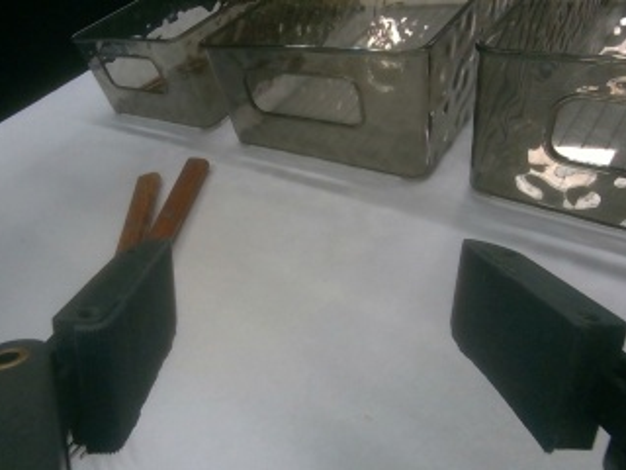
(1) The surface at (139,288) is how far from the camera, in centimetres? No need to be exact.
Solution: 7 cm.
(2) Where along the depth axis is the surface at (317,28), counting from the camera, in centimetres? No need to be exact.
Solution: 37 cm.
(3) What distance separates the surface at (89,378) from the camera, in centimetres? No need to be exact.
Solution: 6 cm.
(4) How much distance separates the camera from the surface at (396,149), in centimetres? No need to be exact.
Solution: 24 cm.
